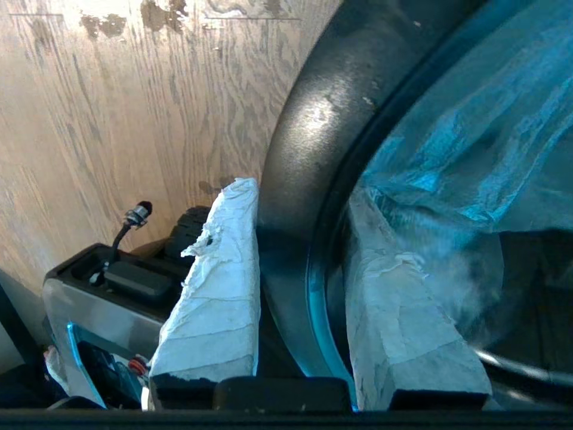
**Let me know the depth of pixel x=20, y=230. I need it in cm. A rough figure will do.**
~103 cm.

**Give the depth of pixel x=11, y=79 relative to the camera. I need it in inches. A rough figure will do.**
~28 in.

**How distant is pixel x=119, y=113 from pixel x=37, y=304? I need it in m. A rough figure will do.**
~0.98 m.

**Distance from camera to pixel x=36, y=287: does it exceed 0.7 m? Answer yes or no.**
Yes.

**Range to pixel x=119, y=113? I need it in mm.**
~636 mm.

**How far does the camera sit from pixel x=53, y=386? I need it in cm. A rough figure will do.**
~133 cm.

